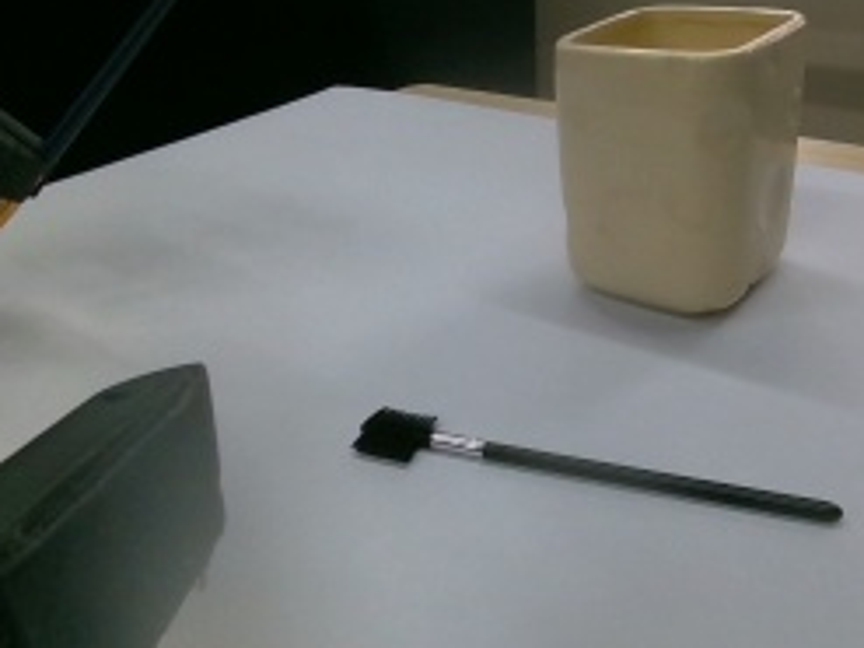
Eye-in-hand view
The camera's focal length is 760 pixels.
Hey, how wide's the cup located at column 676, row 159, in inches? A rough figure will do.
4 inches

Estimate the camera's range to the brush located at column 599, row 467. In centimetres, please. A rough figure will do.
25 centimetres

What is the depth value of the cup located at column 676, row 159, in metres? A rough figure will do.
0.28 metres

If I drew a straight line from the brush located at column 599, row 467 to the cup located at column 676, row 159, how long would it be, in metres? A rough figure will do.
0.12 metres

